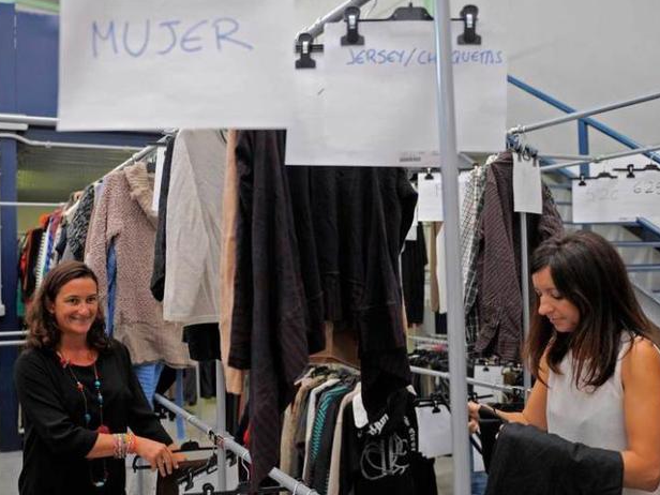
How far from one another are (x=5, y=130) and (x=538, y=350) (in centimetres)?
536

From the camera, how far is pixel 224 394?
242 cm

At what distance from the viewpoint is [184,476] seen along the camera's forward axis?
104 inches

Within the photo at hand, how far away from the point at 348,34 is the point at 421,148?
0.80ft

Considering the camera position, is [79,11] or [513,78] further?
[513,78]

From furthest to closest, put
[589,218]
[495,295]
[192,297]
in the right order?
[589,218], [495,295], [192,297]

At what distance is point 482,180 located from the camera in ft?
10.9

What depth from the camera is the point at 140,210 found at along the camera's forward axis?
3170mm

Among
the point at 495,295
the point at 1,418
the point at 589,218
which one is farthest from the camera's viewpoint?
the point at 1,418

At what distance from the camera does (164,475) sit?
7.18 feet

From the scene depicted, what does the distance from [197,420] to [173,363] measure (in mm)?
379

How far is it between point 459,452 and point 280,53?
69 cm

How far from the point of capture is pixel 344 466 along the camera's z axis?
9.09 feet

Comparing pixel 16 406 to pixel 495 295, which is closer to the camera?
pixel 495 295

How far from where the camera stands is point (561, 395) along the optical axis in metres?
1.70

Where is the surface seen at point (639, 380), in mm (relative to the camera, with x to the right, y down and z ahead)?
(673, 291, 1523)

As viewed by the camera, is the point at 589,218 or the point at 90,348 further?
the point at 589,218

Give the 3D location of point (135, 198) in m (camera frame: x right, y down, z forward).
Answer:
(-0.90, -0.23, 3.13)

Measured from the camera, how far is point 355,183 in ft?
5.28

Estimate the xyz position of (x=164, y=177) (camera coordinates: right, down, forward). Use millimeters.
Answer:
(-563, -239, 2304)

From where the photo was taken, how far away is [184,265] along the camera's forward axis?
1.90 meters

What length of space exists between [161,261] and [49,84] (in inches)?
185

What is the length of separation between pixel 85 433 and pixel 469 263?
191cm
